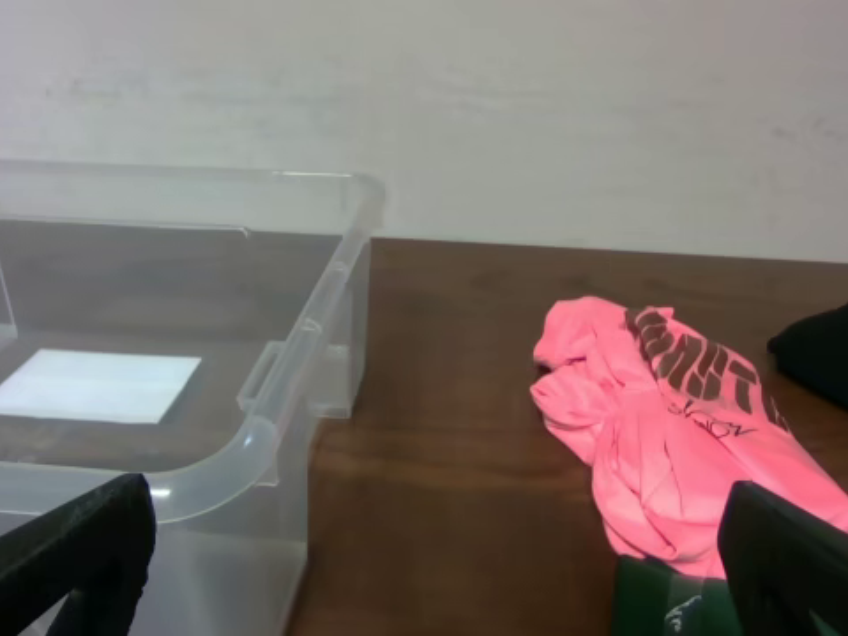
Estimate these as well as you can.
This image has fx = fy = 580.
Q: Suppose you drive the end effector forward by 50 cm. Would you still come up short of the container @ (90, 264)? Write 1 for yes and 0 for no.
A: 0
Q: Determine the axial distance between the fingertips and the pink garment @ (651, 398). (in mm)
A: 208 mm
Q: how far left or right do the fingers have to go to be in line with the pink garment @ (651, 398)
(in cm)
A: 12.2 cm to the right
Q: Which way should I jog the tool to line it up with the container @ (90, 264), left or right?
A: Left
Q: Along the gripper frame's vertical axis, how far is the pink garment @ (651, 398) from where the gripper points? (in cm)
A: 10.8 cm down
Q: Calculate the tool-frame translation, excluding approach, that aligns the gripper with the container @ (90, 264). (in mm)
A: 250 mm to the left / 65 mm down
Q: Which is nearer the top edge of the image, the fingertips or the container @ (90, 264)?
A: The container @ (90, 264)
